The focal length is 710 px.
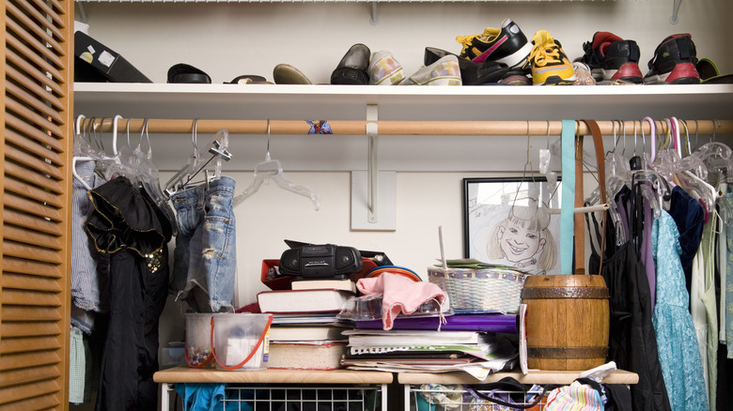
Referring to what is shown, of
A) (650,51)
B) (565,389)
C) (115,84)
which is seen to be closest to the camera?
(565,389)

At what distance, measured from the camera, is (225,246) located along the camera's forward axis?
1.74 meters

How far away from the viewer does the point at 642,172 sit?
1.84 metres

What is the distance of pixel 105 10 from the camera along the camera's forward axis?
2301 mm

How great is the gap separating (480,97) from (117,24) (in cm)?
120

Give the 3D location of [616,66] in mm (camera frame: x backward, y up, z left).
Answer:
(-2045, 403, -721)

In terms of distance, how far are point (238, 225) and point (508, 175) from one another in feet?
2.80

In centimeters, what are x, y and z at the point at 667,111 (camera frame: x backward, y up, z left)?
(-215, 29, -91)

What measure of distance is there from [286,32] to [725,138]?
1422 millimetres

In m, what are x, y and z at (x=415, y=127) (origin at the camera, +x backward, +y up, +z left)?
(-1.94, 0.21, -0.14)

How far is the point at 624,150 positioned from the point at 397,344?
94cm

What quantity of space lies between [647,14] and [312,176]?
1200 mm

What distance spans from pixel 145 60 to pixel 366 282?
1.12 metres

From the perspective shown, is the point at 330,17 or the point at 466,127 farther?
the point at 330,17

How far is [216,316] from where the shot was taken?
64.9 inches

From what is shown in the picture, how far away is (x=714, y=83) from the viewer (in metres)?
1.99

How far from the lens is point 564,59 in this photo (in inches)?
77.8

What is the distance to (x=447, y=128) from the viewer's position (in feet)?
6.36

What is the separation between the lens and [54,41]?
158 centimetres

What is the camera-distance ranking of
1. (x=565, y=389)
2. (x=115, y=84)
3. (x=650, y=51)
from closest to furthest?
(x=565, y=389) → (x=115, y=84) → (x=650, y=51)

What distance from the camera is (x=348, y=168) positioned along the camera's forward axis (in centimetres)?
220

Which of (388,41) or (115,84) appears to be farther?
(388,41)
